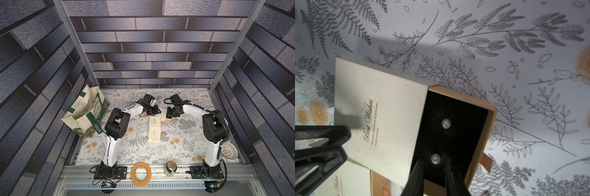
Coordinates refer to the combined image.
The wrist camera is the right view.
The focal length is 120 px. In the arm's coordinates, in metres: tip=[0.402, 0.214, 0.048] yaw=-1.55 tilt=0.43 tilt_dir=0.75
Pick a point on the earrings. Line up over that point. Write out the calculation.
Earrings: pixel (446, 123)
Where the gripper would land: (436, 159)
Gap right in the picture ≈ 0.008 m
Gap up in the picture ≈ 0.033 m
Picture right, in the arm's axes = (cos(yaw), sin(yaw)) = (cos(-1.55), sin(-1.55)) = (0.021, -1.000)
Picture up, in the arm's axes = (-sin(yaw), cos(yaw)) = (1.000, 0.021)
Move = gap right · picture right + gap up · picture up = 0.008 · (0.021, -1.000) + 0.033 · (1.000, 0.021) = (0.033, -0.007) m
Goal = tip + move = (0.402, 0.214) + (0.033, -0.007) = (0.435, 0.207) m
Distance to move = √(0.033² + (-0.007)²) = 0.034 m
Lined up already (within 0.02 m)? 0.034 ≥ 0.02, so no
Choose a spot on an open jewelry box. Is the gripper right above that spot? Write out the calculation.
Open jewelry box: pixel (381, 105)
Where the gripper would land: (436, 159)
Gap right in the picture ≈ -0.047 m
Gap up in the picture ≈ 0.044 m
Picture right, in the arm's axes = (cos(yaw), sin(yaw)) = (cos(-1.55), sin(-1.55)) = (0.021, -1.000)
Picture up, in the arm's axes = (-sin(yaw), cos(yaw)) = (1.000, 0.021)
Move = gap right · picture right + gap up · picture up = -0.047 · (0.021, -1.000) + 0.044 · (1.000, 0.021) = (0.043, 0.048) m
Goal = tip + move = (0.402, 0.214) + (0.043, 0.048) = (0.445, 0.262) m
Distance to move = √(0.043² + 0.048²) = 0.064 m
Lined up (within 0.02 m)? 0.064 ≥ 0.02, so no
